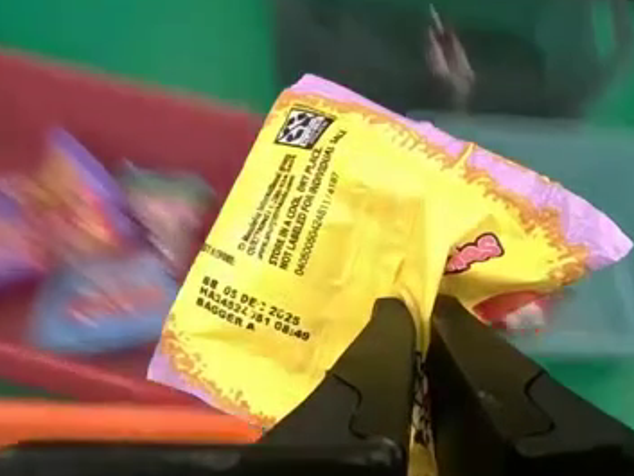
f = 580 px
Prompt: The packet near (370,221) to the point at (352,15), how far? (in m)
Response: Around 0.329 m.

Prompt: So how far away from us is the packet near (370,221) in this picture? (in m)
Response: It's roughly 0.111 m from the lens.

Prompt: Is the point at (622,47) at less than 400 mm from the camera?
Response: Yes

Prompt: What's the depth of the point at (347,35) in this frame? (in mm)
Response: Roughly 390 mm.

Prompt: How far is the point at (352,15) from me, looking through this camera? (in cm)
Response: 40.2 cm, roughly.

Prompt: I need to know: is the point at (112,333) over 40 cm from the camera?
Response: No

